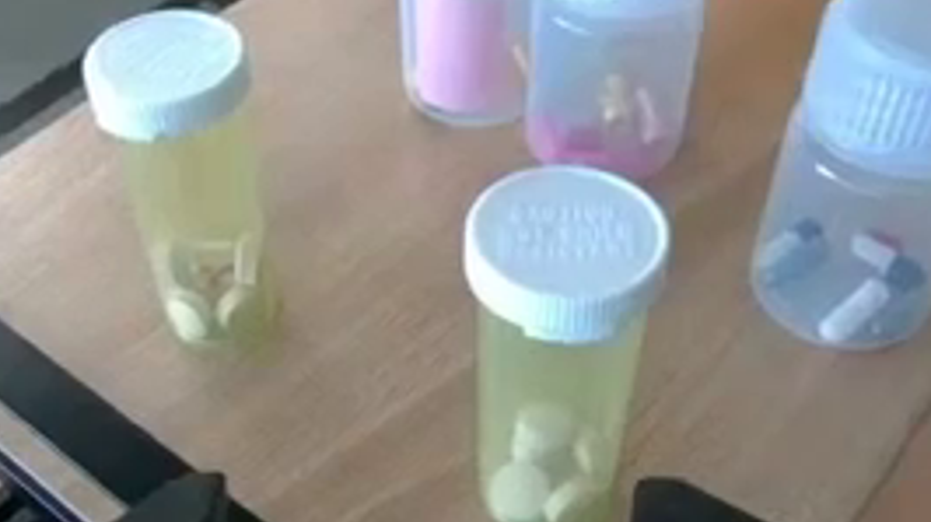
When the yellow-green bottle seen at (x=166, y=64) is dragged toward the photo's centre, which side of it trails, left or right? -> left
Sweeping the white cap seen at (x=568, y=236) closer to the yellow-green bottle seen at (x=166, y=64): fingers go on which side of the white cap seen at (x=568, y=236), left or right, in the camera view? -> right
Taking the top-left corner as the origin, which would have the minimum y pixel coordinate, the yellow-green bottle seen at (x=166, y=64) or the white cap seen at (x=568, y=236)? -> the yellow-green bottle
